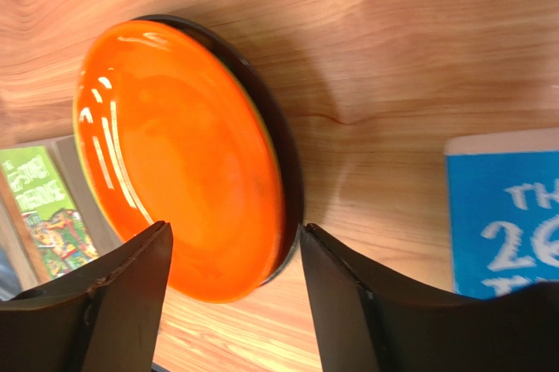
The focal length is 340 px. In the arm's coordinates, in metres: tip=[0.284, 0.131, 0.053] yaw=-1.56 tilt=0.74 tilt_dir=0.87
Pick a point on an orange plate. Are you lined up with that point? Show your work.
Orange plate: pixel (179, 158)
Going straight down, the gripper lands at: (255, 212)
Offset right in the image ≈ -0.054 m
Offset up in the image ≈ 0.016 m
Image right, in the arm's axes = (cos(yaw), sin(yaw)) = (cos(-1.56), sin(-1.56)) = (0.011, -1.000)
Image up, in the arm's axes = (-sin(yaw), cos(yaw)) = (1.000, 0.011)
Move = offset right · image right + offset up · image up = -0.054 · (0.011, -1.000) + 0.016 · (1.000, 0.011) = (0.015, 0.054) m
Target = tip + move = (0.284, 0.131) + (0.015, 0.054) = (0.299, 0.185) m
Distance to move = √(0.015² + 0.054²) = 0.056 m
Lined up (within 0.02 m)? 0.056 ≥ 0.02, so no
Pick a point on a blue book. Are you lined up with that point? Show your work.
Blue book: pixel (513, 214)
Going straight down, the gripper lands at: (255, 212)
Offset right in the image ≈ 0.092 m
Offset up in the image ≈ 0.027 m
Image right, in the arm's axes = (cos(yaw), sin(yaw)) = (cos(-1.56), sin(-1.56)) = (0.011, -1.000)
Image up, in the arm's axes = (-sin(yaw), cos(yaw)) = (1.000, 0.011)
Move = offset right · image right + offset up · image up = 0.092 · (0.011, -1.000) + 0.027 · (1.000, 0.011) = (0.028, -0.092) m
Target = tip + move = (0.284, 0.131) + (0.028, -0.092) = (0.312, 0.039) m
Distance to move = √(0.028² + (-0.092)²) = 0.096 m
Lined up (within 0.02 m)? 0.096 ≥ 0.02, so no
